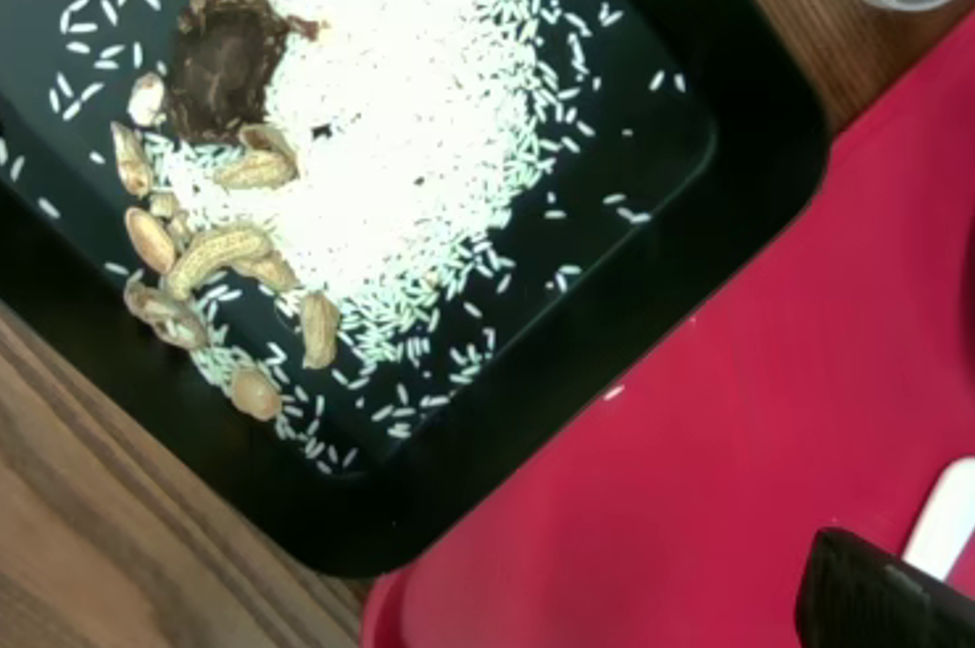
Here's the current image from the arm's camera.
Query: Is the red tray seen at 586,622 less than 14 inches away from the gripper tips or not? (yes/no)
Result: yes
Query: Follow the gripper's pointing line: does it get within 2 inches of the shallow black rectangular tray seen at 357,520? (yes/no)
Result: no
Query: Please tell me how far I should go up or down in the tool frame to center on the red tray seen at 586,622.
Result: 17.0 centimeters down
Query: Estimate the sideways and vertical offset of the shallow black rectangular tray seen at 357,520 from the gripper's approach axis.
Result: 1.0 centimeters left, 10.9 centimeters down
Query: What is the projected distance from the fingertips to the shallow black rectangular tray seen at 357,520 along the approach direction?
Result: 12.8 centimeters
